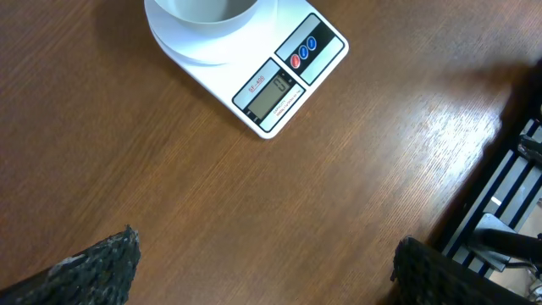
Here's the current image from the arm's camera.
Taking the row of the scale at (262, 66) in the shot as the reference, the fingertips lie below it.
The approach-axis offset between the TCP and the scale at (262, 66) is 248 mm.
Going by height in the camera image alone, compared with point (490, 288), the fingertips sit higher.
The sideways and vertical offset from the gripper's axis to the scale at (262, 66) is 10 mm to the left and 24 mm up.
